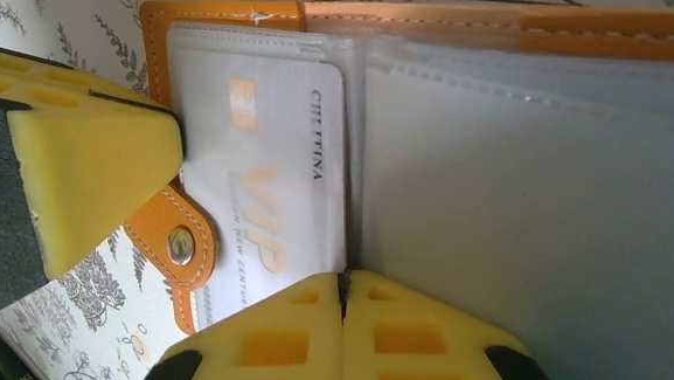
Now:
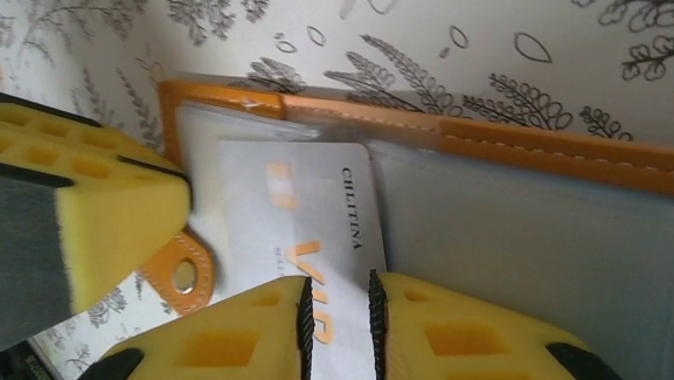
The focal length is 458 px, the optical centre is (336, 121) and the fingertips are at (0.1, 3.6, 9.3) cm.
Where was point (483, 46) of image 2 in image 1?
out of view
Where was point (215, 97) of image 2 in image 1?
[214, 15]
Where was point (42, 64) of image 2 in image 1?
[12, 35]
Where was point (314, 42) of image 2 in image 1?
out of view
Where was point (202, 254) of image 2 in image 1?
[201, 222]
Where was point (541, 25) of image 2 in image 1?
out of view
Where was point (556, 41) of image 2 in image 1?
out of view
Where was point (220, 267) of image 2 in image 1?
[221, 240]
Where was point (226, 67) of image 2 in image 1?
out of view
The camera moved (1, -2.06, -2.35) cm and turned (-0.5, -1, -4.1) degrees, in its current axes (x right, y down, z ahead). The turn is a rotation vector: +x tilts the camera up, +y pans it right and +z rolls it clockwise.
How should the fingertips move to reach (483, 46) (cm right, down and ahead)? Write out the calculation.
Match in image 1: out of view, so can't triangulate
Estimated depth ≈ 8.1 cm
Right of the camera = (x - centre x) × depth / focal length = (483 - 336) × 8.1 / 458 = 2.6 cm
Down from the camera = (y - centre y) × depth / focal length = (46 - 121) × 8.1 / 458 = -1.3 cm
From the fingertips = (right, down, depth) - fingertips = (2.6, -1.3, 8.1) - (0.1, 3.6, 9.3) = (2.5, -4.9, -1.2) cm
Between the fingers? no
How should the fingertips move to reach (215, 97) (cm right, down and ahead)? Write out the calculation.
Match in image 1: (214, 15)
Lens distortion: small
With the camera's turn undone = (214, 15) rotated by (0.5, 1, 4.1) degrees = (230, 3)
Shift in y = 3 - 97 = -94 px
Pixels from centre = 3 - 121 = -118 px
Depth = (focal length × move down - pixels from centre × move ahead) / shift = (458 × (-2.06) - (-118) × (-2.35)) / (-94) = (-943.48 - 277.3) / (-94) = -1220.78 / (-94) = 13.0 cm
Right of the camera = (x - centre x) × depth / focal length = (215 - 336) × 13.0 / 458 = -3.4 cm
Down from the camera = (y - centre y) × depth / focal length = (97 - 121) × 13.0 / 458 = -0.7 cm
From the fingertips = (right, down, depth) - fingertips = (-3.4, -0.7, 13.0) - (0.1, 3.6, 9.3) = (-3.5, -4.3, 3.7) cm
Between the fingers? no
